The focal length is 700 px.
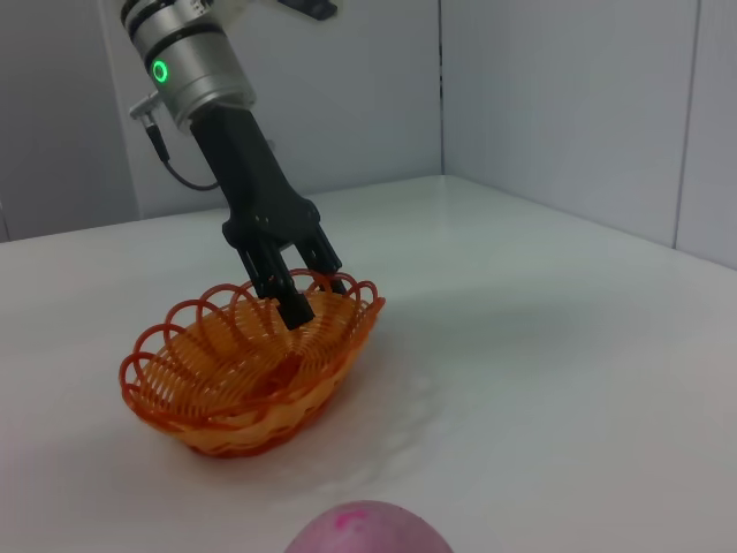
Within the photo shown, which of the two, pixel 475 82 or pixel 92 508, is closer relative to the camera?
pixel 92 508

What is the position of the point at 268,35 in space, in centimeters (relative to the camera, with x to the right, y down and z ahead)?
(-12.0, -27.4, 78.9)

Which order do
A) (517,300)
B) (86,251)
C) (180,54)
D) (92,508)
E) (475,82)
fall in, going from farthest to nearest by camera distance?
(475,82), (86,251), (517,300), (180,54), (92,508)

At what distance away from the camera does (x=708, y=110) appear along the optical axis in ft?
1.754

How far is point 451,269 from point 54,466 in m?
0.340

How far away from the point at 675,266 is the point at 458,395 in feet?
0.872

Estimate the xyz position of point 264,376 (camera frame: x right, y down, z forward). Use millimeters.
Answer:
(-63, 55, 396)

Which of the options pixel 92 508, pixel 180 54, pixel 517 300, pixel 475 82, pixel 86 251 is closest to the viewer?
pixel 92 508

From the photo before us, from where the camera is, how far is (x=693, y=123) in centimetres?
55.0

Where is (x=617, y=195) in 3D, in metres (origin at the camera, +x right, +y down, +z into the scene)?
(0.222, -0.077, 0.644)

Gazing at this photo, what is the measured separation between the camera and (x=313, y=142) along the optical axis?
849mm

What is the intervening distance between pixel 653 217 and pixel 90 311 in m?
0.472

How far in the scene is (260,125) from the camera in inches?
32.26

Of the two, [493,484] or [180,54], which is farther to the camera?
[180,54]

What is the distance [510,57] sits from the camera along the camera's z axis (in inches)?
29.29

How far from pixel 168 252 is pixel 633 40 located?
17.95 inches

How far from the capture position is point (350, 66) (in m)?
0.834

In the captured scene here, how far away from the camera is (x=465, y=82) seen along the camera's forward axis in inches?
32.70

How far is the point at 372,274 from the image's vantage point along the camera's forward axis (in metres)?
0.581

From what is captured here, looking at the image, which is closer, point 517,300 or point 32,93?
point 517,300

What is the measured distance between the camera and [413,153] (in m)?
0.902

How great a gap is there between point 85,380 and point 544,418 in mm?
275

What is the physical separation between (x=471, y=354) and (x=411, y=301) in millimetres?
95
